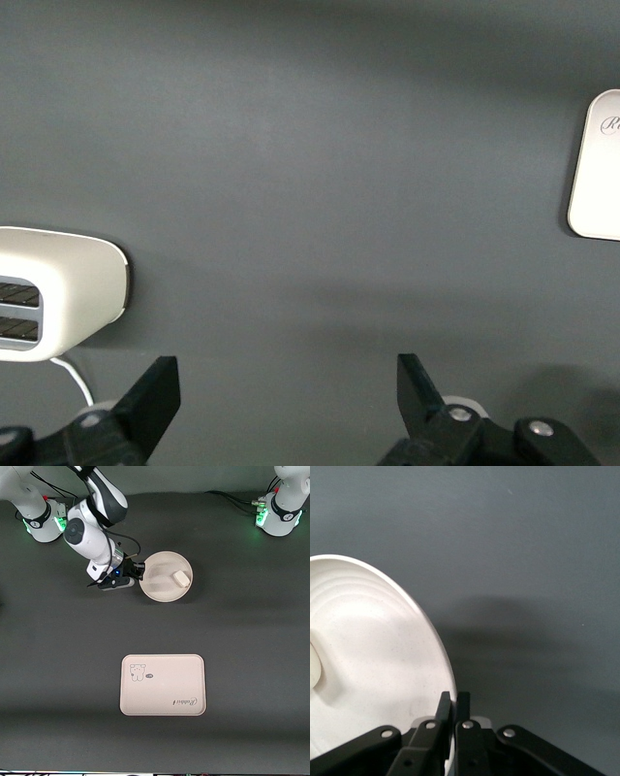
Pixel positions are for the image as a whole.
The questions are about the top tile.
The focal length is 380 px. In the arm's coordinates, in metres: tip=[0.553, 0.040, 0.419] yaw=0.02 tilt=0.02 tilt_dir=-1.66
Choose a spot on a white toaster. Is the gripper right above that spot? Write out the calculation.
White toaster: pixel (58, 291)
Going straight down, the gripper lands at: (307, 248)
Gap right in the image ≈ -0.284 m
Gap up in the image ≈ -0.024 m
Image right, in the arm's axes = (cos(yaw), sin(yaw)) = (cos(0.02), sin(0.02)) = (1.000, 0.020)
Image up, in the arm's axes = (-sin(yaw), cos(yaw)) = (-0.020, 1.000)
Move = gap right × image right + gap up × image up = -0.284 × (1.000, 0.020) + (-0.024) × (-0.020, 1.000) = (-0.284, -0.030) m
Target = tip + move = (0.553, 0.040) + (-0.284, -0.030) = (0.269, 0.010) m
Distance to move = √((-0.284)² + (-0.030)²) = 0.286 m
Lined up (within 0.02 m)? 0.286 ≥ 0.02, so no
